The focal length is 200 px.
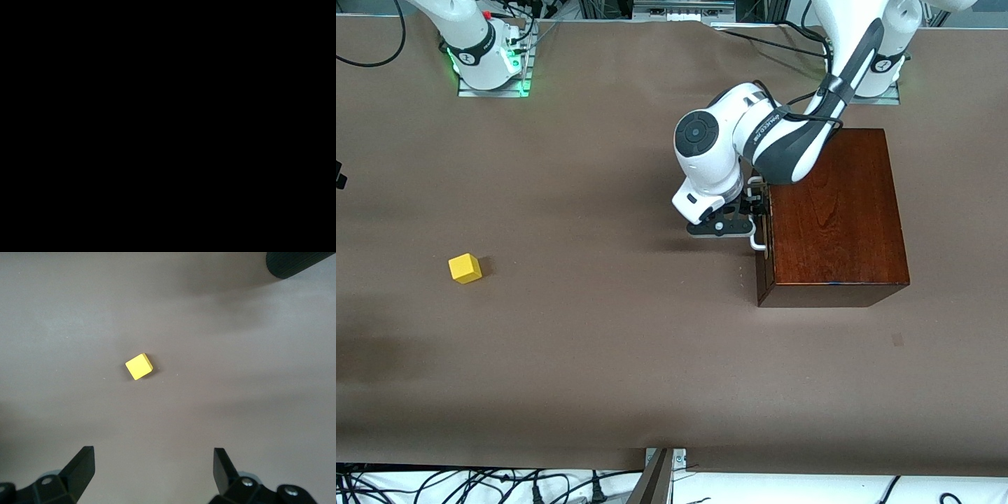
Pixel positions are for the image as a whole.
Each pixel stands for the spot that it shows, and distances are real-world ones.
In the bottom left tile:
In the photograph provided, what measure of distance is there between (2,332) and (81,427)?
1.077 ft

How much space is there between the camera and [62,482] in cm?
11.3

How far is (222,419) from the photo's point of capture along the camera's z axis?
0.578 m

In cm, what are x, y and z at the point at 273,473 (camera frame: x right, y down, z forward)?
(31.5, 28.7, 61.0)

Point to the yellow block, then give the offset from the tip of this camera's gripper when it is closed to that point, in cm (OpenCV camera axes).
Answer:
[139, 366], offset (-6.1, -8.9, 33.4)

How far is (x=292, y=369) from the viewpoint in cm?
55.2

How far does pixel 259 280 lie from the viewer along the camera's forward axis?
0.510 meters

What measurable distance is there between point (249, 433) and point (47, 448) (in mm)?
593

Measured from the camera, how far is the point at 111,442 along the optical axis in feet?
1.936

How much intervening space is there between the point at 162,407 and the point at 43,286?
44.0 cm

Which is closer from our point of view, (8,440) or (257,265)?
(257,265)

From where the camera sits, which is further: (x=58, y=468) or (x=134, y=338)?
(x=58, y=468)

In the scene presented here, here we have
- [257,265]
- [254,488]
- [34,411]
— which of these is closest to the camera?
[254,488]

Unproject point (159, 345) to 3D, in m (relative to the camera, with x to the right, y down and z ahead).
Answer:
(-0.026, -0.089, 0.538)

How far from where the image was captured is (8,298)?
515 mm

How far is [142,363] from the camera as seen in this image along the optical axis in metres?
0.496

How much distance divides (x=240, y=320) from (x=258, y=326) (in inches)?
1.98

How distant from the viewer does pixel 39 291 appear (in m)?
0.512
